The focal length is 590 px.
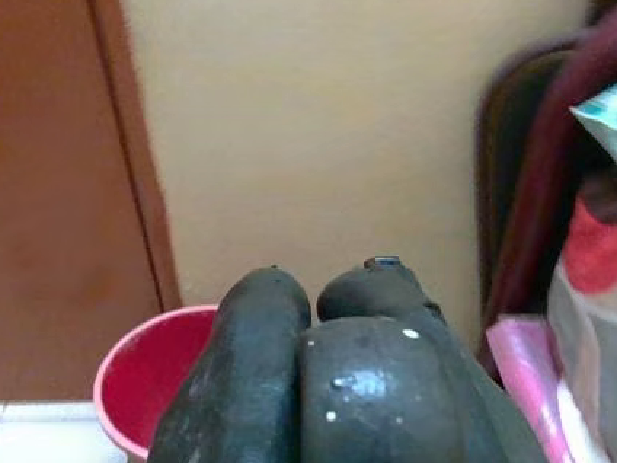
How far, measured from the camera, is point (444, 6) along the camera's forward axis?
0.699 metres

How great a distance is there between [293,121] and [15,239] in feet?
1.501

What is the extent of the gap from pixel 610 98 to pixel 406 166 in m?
0.271

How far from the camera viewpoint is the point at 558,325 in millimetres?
698

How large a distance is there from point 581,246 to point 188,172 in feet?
1.651

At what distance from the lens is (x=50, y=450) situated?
98.1 centimetres

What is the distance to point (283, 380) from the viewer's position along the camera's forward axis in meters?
0.064

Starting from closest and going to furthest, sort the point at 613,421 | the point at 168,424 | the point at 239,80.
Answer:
the point at 168,424
the point at 613,421
the point at 239,80

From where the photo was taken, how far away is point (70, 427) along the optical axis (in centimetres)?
101.8

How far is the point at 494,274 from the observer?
0.794m

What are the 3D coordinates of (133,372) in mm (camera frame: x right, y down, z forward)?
(-252, 201, 827)

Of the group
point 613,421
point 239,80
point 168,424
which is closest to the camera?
point 168,424

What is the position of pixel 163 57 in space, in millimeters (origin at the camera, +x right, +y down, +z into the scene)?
(-181, -216, 733)

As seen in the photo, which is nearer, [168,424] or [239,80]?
[168,424]

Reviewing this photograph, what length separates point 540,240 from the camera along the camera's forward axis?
2.303 ft

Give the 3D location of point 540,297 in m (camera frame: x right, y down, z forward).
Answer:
(0.288, 0.083, 0.744)

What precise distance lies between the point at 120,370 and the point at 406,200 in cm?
46.9

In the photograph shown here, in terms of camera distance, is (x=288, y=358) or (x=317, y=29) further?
(x=317, y=29)

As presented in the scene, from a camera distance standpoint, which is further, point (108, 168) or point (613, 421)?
point (108, 168)

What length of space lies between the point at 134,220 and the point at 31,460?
47.1 cm

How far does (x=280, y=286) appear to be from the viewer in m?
0.086

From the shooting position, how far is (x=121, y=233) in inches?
34.32

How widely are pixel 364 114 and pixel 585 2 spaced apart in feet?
0.917
